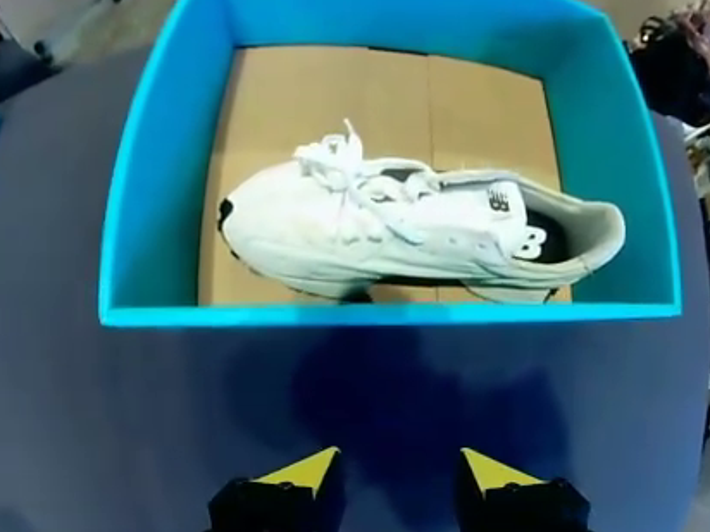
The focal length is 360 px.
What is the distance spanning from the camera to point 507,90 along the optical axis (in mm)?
354

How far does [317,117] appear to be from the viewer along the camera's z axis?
32.7 centimetres

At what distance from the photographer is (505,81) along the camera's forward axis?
0.356 meters

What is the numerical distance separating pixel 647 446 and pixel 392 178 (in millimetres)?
443

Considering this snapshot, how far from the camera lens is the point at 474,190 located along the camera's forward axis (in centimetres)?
22.3

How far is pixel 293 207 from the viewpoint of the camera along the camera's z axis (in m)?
0.238

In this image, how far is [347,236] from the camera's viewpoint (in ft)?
0.737

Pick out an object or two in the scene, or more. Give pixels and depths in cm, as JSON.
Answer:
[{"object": "white shoe", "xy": [412, 224], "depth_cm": 20.8}]

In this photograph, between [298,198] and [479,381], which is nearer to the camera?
[298,198]

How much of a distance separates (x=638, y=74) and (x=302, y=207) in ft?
4.642

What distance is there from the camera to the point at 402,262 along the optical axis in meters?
0.230

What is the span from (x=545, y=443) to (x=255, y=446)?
0.280 m

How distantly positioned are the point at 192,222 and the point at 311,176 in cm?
11.1

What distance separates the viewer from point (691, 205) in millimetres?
376

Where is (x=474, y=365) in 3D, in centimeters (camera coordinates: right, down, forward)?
(10.7, 8.9, 30.3)

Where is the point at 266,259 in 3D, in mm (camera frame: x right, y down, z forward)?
(-61, -6, 246)

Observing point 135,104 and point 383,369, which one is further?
point 383,369

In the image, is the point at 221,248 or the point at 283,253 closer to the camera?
the point at 283,253
